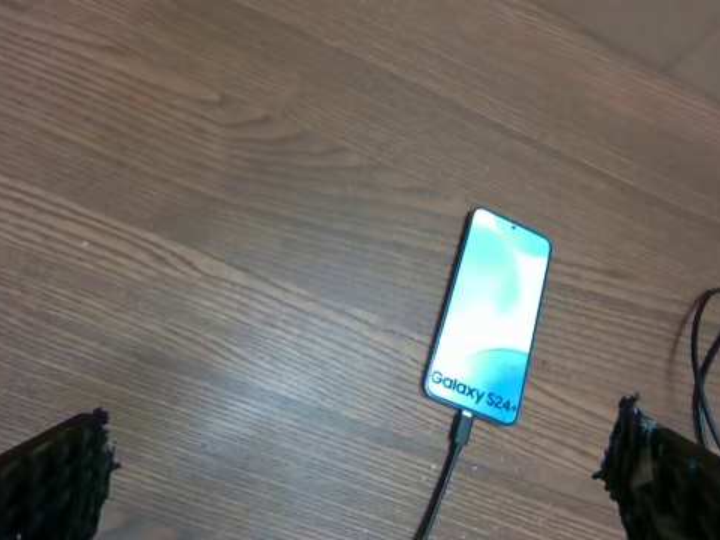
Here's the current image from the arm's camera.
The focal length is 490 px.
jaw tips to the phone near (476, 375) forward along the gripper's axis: 21.2 cm
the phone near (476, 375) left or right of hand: right
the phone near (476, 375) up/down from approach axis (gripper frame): down: 15.0 cm
